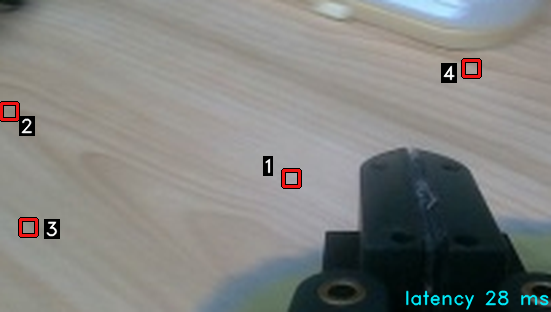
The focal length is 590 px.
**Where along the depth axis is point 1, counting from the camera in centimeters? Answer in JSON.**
{"result_cm": 21.7}

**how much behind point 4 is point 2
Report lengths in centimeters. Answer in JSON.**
{"result_cm": 3.6}

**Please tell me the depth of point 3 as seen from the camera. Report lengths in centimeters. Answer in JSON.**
{"result_cm": 22.7}

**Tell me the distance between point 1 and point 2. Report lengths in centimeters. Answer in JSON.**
{"result_cm": 13.7}

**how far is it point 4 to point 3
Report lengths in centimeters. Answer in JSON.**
{"result_cm": 18.3}

